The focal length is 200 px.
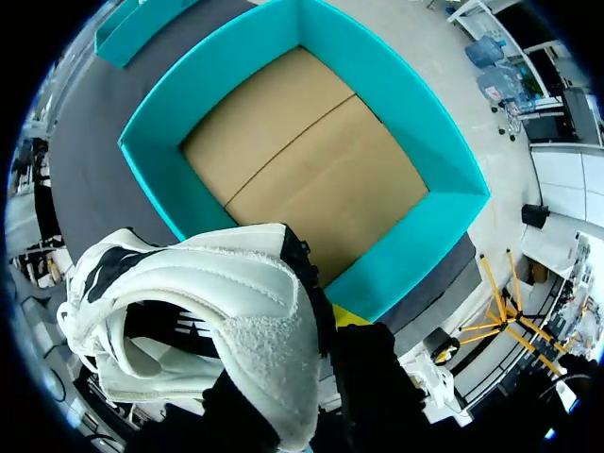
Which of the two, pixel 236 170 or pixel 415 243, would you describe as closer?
pixel 415 243

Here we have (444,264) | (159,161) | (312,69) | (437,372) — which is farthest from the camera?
(437,372)

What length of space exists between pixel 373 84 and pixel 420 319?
462 millimetres

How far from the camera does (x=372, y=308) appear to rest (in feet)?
0.685

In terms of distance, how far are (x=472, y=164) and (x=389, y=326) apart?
1.131 feet

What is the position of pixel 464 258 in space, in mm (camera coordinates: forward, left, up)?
(347, -333, -57)

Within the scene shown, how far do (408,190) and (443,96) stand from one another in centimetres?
135.8

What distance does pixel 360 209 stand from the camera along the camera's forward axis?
1.000 feet

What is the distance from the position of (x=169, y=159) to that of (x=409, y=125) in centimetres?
34.3

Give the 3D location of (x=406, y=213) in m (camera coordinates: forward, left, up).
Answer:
(0.311, -0.154, 0.032)

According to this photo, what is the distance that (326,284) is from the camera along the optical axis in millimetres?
331

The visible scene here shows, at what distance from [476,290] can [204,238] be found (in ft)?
6.626

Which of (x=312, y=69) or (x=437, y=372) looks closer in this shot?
(x=312, y=69)

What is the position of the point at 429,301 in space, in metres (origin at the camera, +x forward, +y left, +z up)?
(0.364, -0.251, -0.151)

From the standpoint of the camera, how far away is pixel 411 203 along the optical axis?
0.307m

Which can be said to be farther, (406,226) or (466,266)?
(466,266)

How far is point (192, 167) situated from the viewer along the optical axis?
271mm

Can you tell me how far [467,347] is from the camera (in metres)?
1.502

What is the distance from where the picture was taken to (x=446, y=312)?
380 millimetres

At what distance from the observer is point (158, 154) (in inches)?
7.60

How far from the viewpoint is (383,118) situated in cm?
25.8

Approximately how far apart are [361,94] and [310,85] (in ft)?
0.269

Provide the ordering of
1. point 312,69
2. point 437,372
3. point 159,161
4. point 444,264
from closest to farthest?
1. point 159,161
2. point 312,69
3. point 444,264
4. point 437,372
